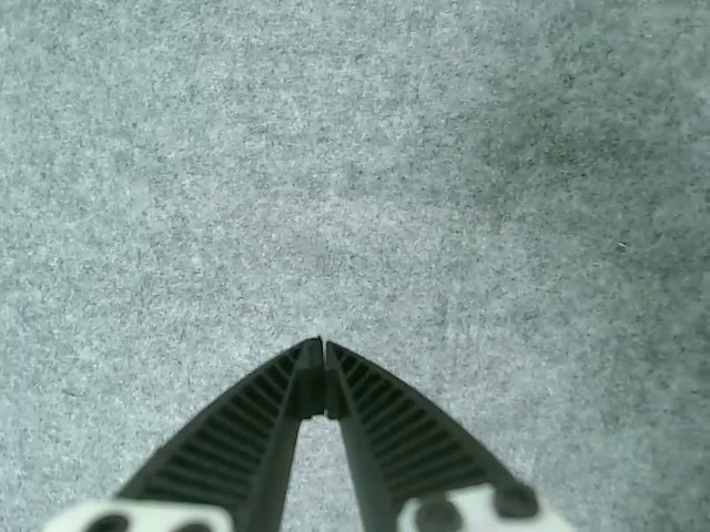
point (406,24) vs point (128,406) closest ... point (406,24)
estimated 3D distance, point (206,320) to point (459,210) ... 15.3 centimeters
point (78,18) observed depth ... 28.6 centimeters
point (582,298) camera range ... 25.1 centimeters
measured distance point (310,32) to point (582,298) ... 19.6 centimeters
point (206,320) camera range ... 28.5 centimeters
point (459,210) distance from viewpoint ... 25.6 centimeters
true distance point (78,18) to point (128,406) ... 22.6 centimeters
